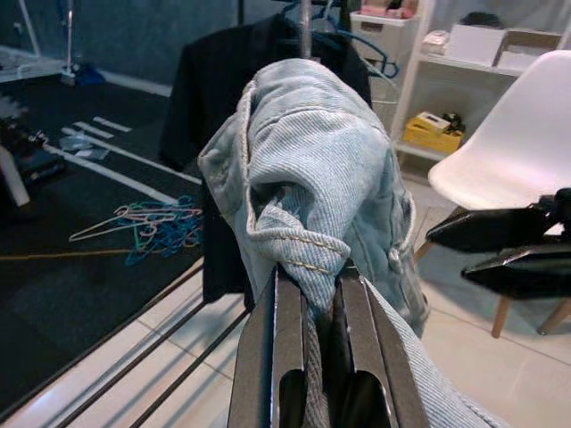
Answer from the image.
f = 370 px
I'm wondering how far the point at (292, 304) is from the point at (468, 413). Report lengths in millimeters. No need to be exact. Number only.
48

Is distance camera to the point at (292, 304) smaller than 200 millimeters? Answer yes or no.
yes

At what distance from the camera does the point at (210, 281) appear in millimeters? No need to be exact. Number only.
823

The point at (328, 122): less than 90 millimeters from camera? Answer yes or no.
no

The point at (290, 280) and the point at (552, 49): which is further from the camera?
point at (552, 49)

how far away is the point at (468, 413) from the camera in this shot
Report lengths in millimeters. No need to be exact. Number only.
81

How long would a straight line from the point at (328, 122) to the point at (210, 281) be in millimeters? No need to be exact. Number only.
756

